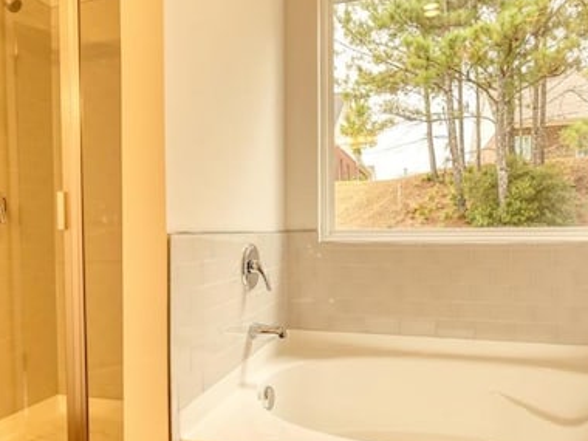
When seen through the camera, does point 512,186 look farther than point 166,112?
Yes

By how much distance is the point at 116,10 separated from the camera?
1700 mm

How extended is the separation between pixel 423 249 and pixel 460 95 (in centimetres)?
74

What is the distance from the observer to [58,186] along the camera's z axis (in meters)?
1.77

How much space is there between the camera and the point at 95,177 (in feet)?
5.52

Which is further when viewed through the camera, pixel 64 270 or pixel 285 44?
pixel 285 44

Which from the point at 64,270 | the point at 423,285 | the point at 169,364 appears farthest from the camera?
the point at 423,285

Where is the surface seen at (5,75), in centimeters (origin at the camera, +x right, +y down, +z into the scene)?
(-131, -66, 207)

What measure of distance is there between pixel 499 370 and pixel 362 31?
1672 millimetres

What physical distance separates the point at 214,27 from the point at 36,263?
4.27 feet

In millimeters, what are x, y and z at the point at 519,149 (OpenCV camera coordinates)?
(1008, -316, 2114)

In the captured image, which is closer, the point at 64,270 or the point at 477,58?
the point at 64,270

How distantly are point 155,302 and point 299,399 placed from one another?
3.17 feet

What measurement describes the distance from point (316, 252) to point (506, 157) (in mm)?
968

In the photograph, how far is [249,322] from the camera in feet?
5.74

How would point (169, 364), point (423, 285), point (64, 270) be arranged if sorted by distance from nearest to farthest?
point (169, 364), point (64, 270), point (423, 285)

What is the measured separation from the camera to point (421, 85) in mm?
2234

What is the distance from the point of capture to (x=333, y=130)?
231cm

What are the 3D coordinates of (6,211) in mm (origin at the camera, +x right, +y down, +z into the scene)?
(-1327, -41, 2068)

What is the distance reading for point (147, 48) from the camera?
1199mm

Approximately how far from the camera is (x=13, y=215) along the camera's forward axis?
81.6 inches

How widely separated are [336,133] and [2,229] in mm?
1650

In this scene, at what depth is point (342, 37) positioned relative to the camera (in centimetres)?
233
